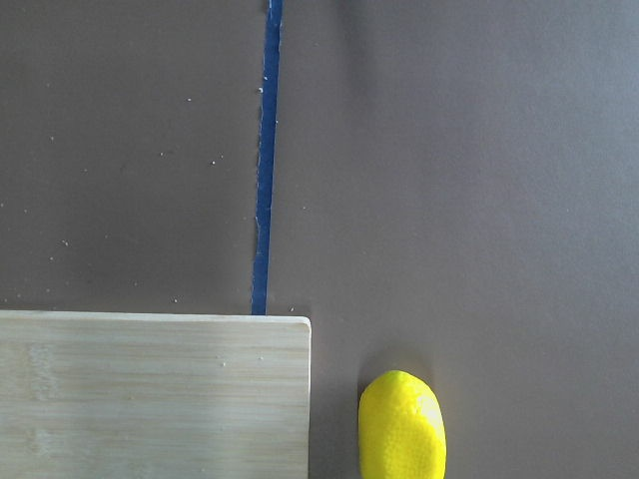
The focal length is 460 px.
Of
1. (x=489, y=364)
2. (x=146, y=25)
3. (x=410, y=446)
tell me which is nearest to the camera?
(x=410, y=446)

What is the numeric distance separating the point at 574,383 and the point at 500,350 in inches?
2.29

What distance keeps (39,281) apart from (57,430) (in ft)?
0.321

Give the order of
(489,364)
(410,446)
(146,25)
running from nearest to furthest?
1. (410,446)
2. (146,25)
3. (489,364)

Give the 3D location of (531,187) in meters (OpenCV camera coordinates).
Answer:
(0.142, -0.034, 0.309)

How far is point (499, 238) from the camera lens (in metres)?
0.311

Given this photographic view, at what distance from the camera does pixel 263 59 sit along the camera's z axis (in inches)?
11.74

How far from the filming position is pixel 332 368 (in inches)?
12.36

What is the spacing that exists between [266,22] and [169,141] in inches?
3.90

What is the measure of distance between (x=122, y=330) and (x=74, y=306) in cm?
4.1

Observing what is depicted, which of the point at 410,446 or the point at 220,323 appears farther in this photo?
the point at 220,323

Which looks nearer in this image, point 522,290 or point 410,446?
point 410,446

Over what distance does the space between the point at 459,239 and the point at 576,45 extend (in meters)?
0.148

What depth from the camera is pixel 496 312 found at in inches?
12.38

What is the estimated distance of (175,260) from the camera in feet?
1.008

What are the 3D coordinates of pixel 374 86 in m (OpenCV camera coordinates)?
(0.036, -0.099, 0.301)

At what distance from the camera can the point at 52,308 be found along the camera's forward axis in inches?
12.10

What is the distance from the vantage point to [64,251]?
1.002 feet

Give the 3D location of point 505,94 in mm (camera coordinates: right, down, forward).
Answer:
(123, -95, 304)

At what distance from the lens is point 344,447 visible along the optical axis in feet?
1.043

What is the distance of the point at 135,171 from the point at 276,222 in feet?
0.321

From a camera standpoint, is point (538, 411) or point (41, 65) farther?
point (538, 411)

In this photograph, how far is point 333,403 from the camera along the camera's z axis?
0.316 meters
